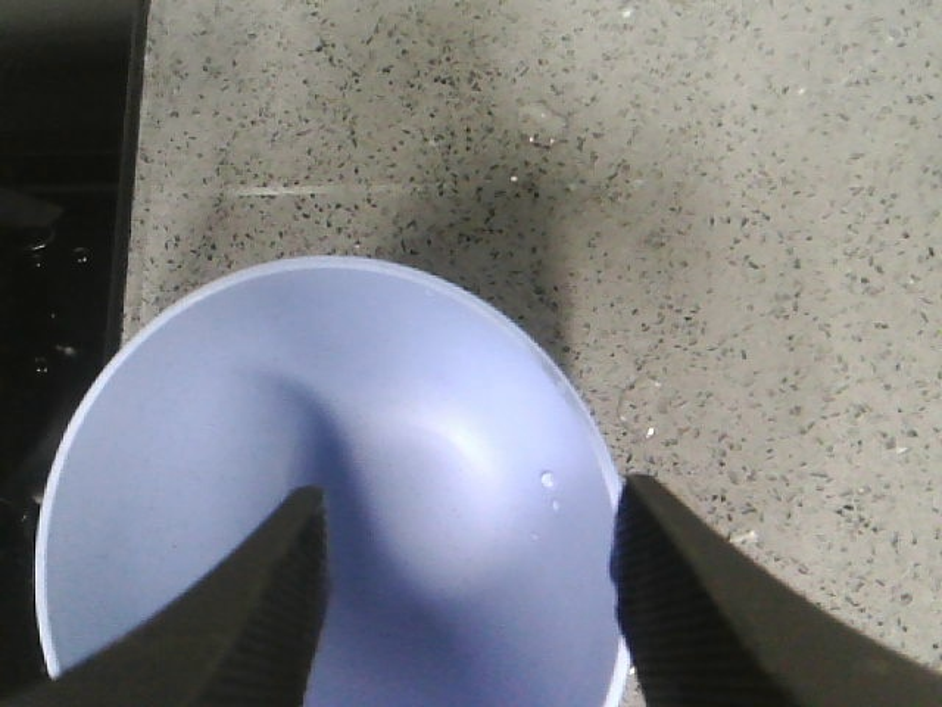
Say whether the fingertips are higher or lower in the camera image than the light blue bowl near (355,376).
lower
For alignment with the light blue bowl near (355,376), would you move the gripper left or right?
left
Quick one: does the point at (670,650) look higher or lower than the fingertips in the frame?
lower
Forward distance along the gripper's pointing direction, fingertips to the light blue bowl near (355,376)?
10.5 cm
